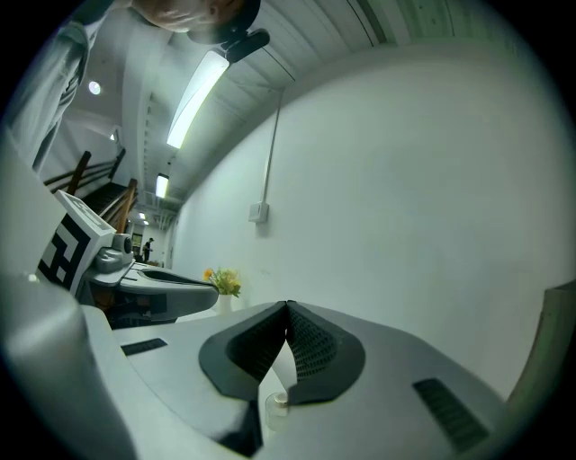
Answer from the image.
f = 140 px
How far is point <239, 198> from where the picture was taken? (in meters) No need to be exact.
0.83 meters
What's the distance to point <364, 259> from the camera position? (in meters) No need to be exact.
0.33 meters
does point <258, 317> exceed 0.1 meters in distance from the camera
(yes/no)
no
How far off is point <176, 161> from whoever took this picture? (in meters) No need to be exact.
1.80 meters
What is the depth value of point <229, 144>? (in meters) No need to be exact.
1.35 meters
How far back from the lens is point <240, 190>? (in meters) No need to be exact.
0.84 meters
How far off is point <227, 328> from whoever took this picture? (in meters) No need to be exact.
0.06 meters
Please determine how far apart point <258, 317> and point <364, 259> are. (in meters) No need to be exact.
0.34 meters
